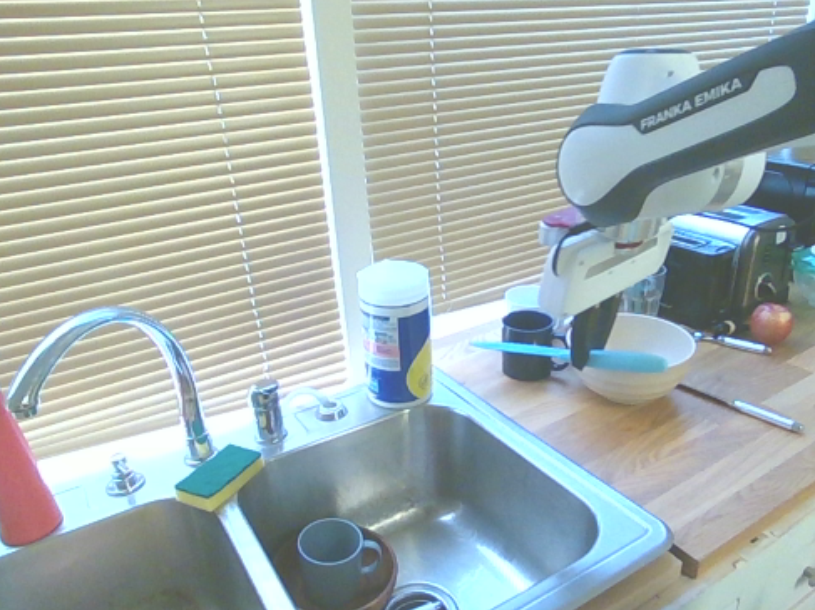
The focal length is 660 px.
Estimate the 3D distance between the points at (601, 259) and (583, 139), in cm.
18.3
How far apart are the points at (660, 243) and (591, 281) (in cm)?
12.7
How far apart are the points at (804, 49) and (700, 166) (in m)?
0.09
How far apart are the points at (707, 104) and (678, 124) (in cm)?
2.5
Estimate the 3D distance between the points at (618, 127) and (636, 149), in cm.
2.5
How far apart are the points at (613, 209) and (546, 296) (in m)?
0.16
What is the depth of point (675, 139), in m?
0.47
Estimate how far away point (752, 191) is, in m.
0.57
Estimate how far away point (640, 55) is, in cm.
59.2
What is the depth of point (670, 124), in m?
0.47
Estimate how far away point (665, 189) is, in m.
0.51
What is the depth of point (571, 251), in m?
0.65
